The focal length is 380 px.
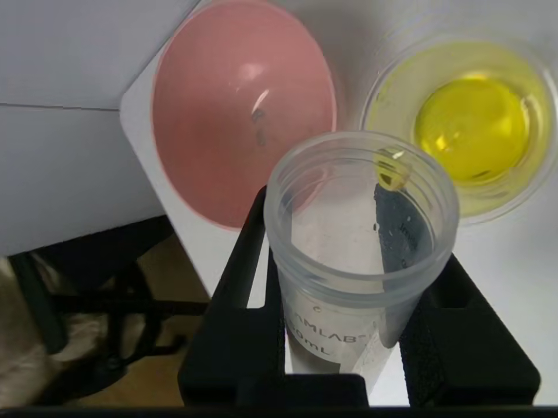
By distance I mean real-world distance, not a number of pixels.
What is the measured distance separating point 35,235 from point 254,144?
0.474 metres

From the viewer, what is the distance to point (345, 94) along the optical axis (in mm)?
286

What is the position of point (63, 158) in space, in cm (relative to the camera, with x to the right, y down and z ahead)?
(-25.1, -5.9, 44.9)

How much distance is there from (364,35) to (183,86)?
0.140 metres

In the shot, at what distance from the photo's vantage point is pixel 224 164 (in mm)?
315

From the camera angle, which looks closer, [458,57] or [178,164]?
[458,57]

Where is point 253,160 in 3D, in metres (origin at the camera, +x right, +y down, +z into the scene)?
(-0.021, -0.041, 0.318)

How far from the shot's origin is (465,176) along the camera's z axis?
0.247 meters

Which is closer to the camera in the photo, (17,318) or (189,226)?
(189,226)

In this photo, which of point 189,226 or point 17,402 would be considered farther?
point 17,402

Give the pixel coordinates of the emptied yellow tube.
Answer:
(359,232)

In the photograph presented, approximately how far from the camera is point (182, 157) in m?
0.296

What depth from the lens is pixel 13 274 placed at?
0.755m

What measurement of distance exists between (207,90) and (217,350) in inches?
10.33

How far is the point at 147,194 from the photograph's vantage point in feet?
2.341

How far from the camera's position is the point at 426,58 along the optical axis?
0.812 ft

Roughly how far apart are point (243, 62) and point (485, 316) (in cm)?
26.4

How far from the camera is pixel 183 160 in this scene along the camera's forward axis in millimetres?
296
